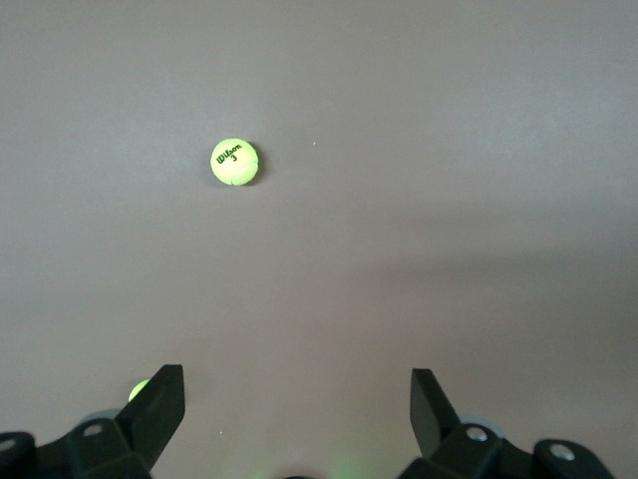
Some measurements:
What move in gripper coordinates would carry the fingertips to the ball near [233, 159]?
left 0.116m / up 0.148m / forward 0.401m

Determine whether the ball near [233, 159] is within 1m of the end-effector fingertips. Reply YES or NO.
YES

